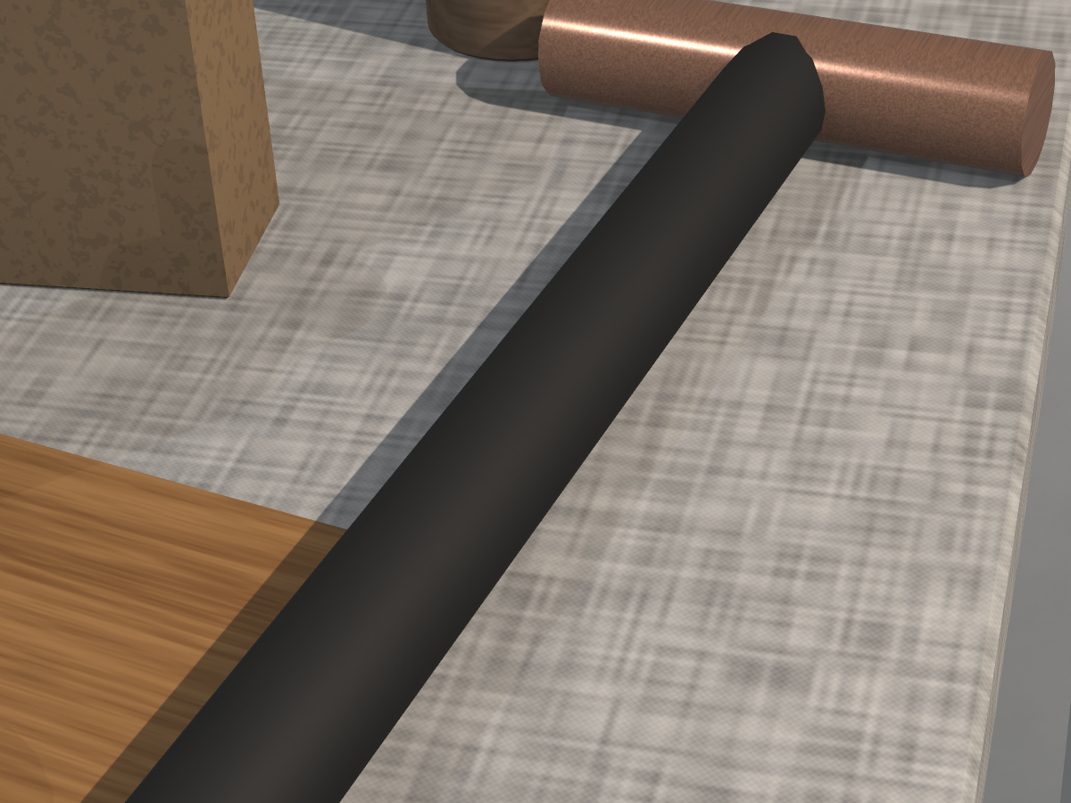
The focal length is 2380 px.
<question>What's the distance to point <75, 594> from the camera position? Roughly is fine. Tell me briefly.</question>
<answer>Depth: 41 centimeters.</answer>
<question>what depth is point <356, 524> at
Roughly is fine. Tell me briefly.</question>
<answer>Somewhere near 38 centimeters.</answer>
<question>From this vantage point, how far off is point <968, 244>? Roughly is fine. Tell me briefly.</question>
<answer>The camera is 49 centimeters from point <968, 244>.</answer>
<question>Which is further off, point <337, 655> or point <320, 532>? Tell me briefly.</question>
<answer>The farther one is point <320, 532>.</answer>
